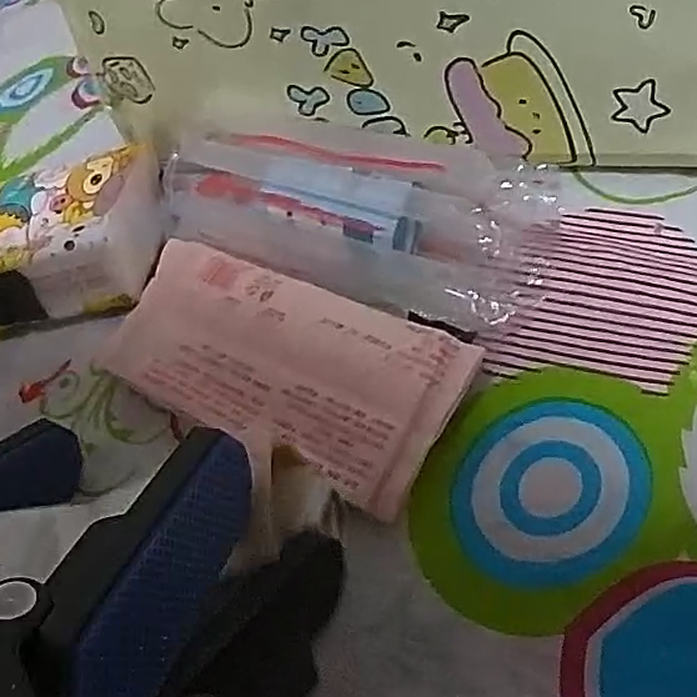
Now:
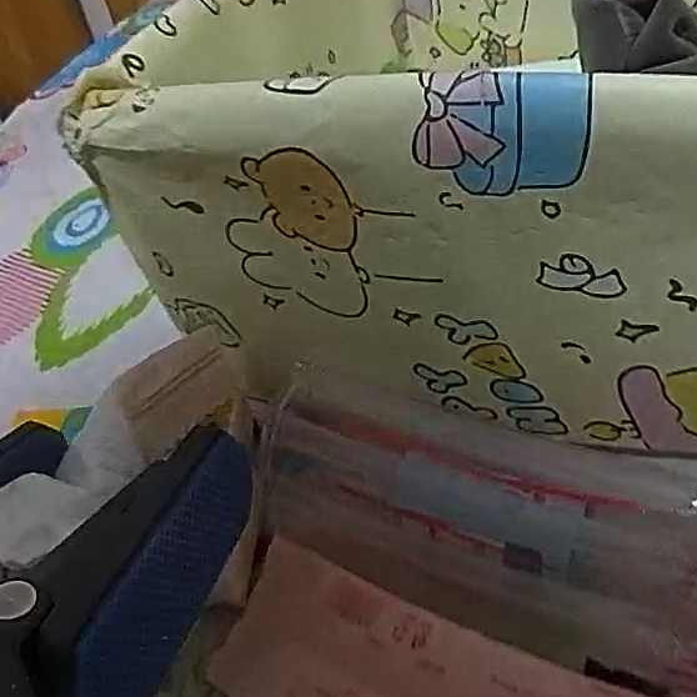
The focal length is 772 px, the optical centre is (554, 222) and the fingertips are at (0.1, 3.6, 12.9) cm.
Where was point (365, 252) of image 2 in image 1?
out of view
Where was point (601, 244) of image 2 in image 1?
out of view
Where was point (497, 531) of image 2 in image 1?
[339, 206]
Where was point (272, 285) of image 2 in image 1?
[180, 26]
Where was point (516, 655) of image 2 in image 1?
[344, 301]
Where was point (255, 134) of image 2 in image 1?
out of view
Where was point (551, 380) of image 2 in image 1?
[393, 84]
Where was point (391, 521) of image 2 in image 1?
[258, 210]
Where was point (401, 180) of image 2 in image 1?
out of view
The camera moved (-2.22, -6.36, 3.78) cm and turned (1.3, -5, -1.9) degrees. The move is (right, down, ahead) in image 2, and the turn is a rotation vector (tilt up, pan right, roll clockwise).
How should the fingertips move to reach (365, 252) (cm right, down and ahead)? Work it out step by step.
Match in image 1: out of view, so can't triangulate
Estimated depth ≈ 13.9 cm
Right of the camera = (x - centre x) × depth / focal length = (365 - 554) × 13.9 / 772 = -3.4 cm
Down from the camera = (y - centre y) × depth / focal length = (252 - 222) × 13.9 / 772 = 0.5 cm
From the fingertips = (right, down, depth) - fingertips = (-3.4, 0.5, 13.9) - (0.1, 3.6, 12.9) = (-3.5, -3.1, 1.0) cm
Between the fingers? no
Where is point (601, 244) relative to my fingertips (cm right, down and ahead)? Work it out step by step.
Match in image 1: out of view, so can't triangulate
Estimated depth ≈ 12.8 cm
Right of the camera = (x - centre x) × depth / focal length = (601 - 554) × 12.8 / 772 = 0.8 cm
Down from the camera = (y - centre y) × depth / focal length = (244 - 222) × 12.8 / 772 = 0.4 cm
From the fingertips = (right, down, depth) - fingertips = (0.8, 0.4, 12.8) - (0.1, 3.6, 12.9) = (0.7, -3.2, -0.1) cm
Between the fingers? no
